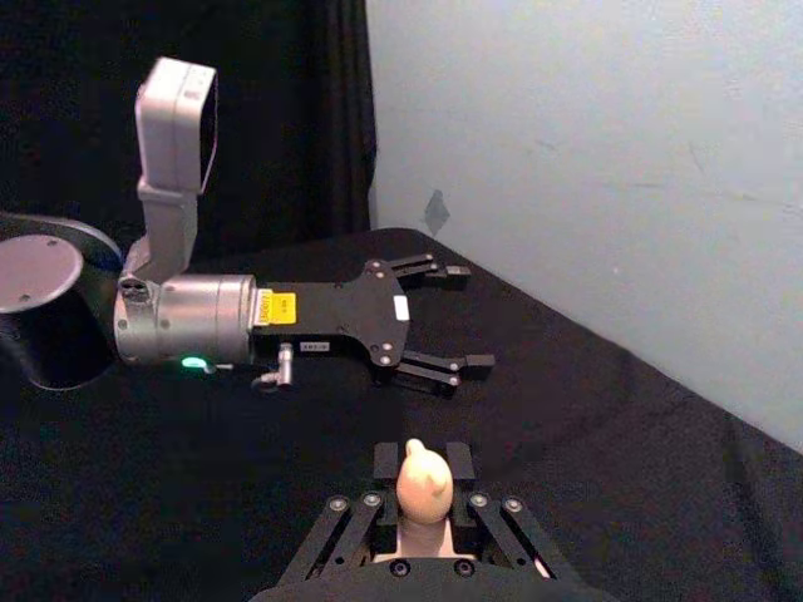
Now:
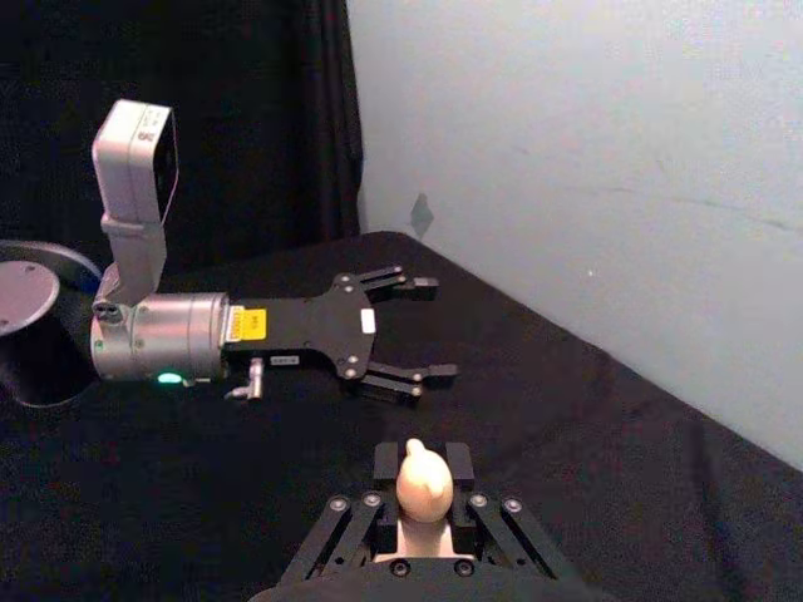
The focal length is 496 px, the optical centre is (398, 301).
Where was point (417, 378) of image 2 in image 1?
[454, 367]
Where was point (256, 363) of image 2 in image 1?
[285, 348]
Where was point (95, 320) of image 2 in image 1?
[120, 298]
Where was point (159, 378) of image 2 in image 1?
[183, 362]
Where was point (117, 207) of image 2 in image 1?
[156, 172]
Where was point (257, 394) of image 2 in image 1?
[288, 380]
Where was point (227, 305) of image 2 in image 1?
[255, 288]
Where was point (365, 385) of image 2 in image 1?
[400, 374]
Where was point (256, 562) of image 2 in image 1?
[279, 555]
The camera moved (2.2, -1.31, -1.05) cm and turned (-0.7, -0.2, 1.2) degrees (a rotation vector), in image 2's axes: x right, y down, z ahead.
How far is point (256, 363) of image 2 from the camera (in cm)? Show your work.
Match in image 1: (285, 348)
Lens distortion: small
Without the rotation = (285, 348) rotated by (0.7, 0.2, -1.2) degrees = (288, 344)
Shift in x = 288 - 256 = 32 px
Pixels from centre = 288 - 398 = -110 px
Depth = (focal length * move right - pixels from centre * move ahead) / shift = (496 * 2.2 - (-110) * (-1.05)) / 32 = (1091.2 - 115.5) / 32 = 975.7 / 32 = 30.5 cm
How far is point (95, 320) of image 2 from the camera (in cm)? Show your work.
Match in image 1: (120, 298)
Lens distortion: small
Without the rotation = (120, 298) rotated by (0.7, 0.2, -1.2) degrees = (122, 298)
Shift in x = 122 - 95 = 27 px
Pixels from centre = 122 - 398 = -276 px
Depth = (focal length * move right - pixels from centre * move ahead) / shift = (496 * 2.2 - (-276) * (-1.05)) / 27 = (1091.2 - 289.8) / 27 = 801.4 / 27 = 29.7 cm
